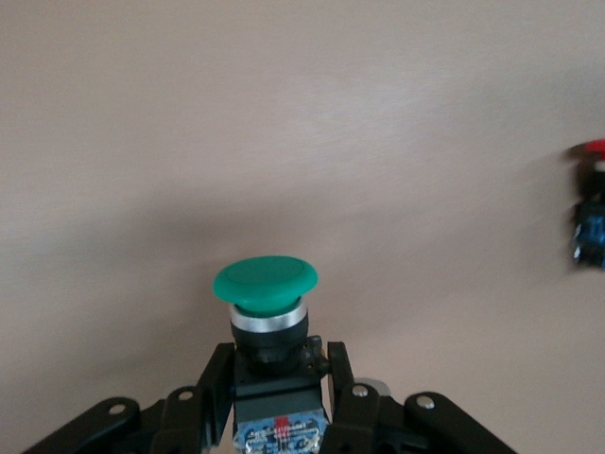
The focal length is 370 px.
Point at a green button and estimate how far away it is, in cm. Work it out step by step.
Position in the image: (263, 286)
Opposite edges: (214, 286), (315, 286)
Size in pixels = 315 − 214 = 101 px
True size ≈ 3.6 cm
Depth = focal length × true size / size in pixels = 370 × 3.6 / 101 = 13.2 cm
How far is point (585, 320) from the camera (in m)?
0.234
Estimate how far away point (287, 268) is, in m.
0.137
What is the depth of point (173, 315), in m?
0.212
